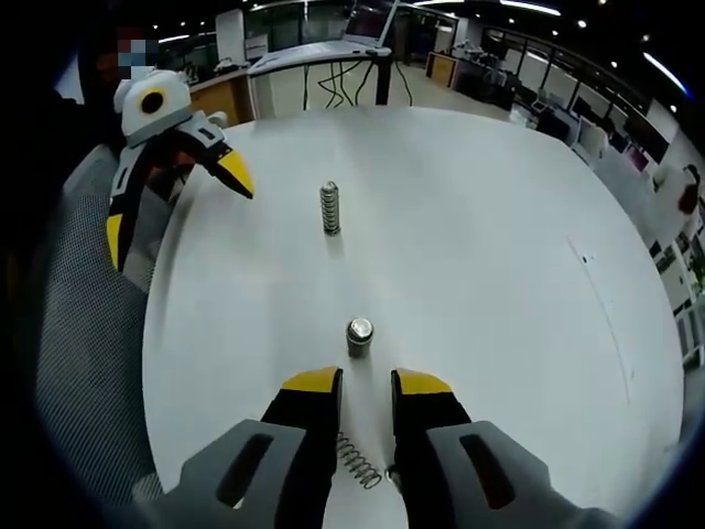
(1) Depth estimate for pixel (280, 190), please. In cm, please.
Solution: about 26.8 centimetres
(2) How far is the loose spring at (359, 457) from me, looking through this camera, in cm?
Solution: about 12.4 centimetres
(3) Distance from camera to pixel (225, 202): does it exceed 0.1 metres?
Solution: yes
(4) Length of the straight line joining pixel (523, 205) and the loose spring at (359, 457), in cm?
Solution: about 37.3 centimetres
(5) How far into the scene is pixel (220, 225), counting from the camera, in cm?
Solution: about 23.5 centimetres
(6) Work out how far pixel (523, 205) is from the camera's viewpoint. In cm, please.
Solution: about 28.2 centimetres
